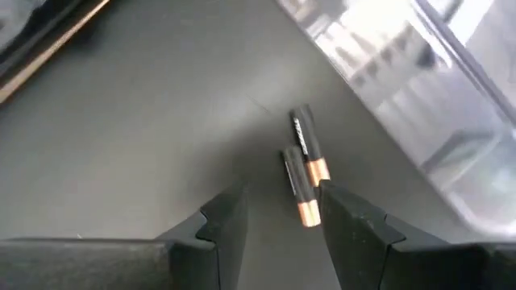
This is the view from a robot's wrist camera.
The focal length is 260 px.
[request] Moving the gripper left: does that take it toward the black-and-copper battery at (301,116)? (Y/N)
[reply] N
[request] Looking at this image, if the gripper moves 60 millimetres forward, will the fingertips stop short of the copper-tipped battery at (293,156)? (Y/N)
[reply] N
